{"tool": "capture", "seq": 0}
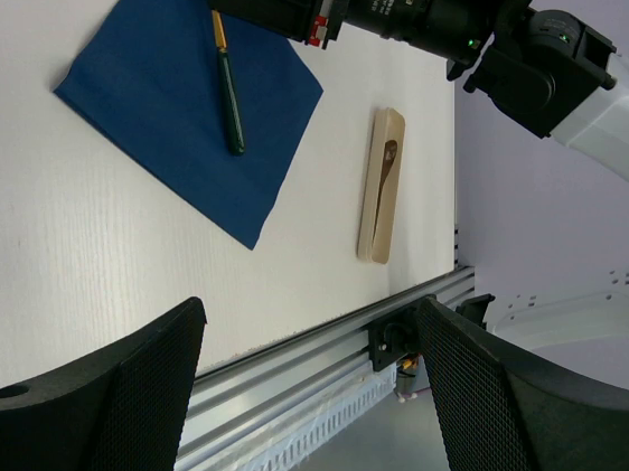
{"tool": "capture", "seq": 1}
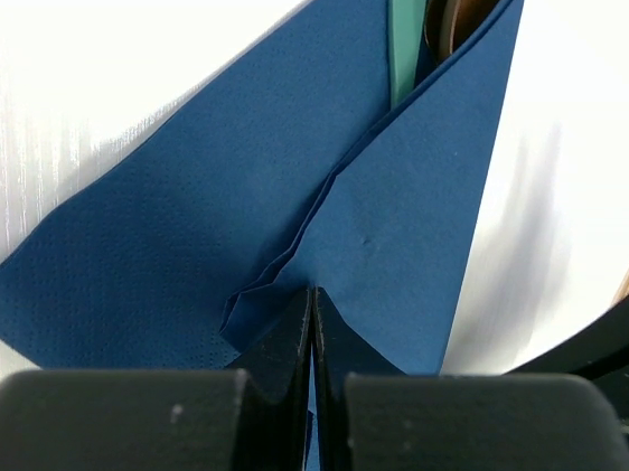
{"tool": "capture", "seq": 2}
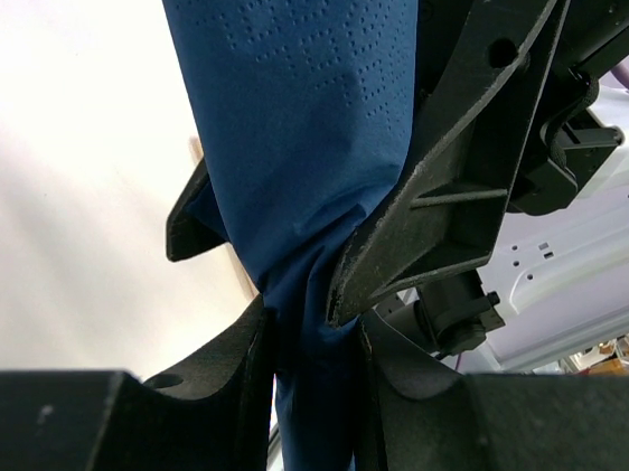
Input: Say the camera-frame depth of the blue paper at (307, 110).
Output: 9.0 cm
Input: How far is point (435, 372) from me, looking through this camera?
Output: 8.0 cm
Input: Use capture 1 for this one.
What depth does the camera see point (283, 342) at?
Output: 9.9 cm
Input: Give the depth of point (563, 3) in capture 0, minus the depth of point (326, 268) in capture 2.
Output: 66.1 cm
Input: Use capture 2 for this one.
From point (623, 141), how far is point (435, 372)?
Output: 25.5 cm
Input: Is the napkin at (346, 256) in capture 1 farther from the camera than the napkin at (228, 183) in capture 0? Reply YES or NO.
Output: NO
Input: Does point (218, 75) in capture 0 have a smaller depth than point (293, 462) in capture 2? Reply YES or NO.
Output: NO
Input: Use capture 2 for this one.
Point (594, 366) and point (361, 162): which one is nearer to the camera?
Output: point (361, 162)
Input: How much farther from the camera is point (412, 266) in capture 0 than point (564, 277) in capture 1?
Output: 43.6 cm
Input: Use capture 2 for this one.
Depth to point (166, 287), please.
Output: 34.0 cm
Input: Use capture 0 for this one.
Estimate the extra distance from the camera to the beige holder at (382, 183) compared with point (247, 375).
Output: 16.2 cm
